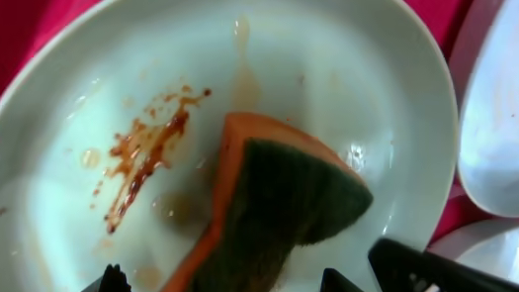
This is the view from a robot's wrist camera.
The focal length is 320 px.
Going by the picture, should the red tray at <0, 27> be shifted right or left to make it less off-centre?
Right.
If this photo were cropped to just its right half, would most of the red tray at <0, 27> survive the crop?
No.
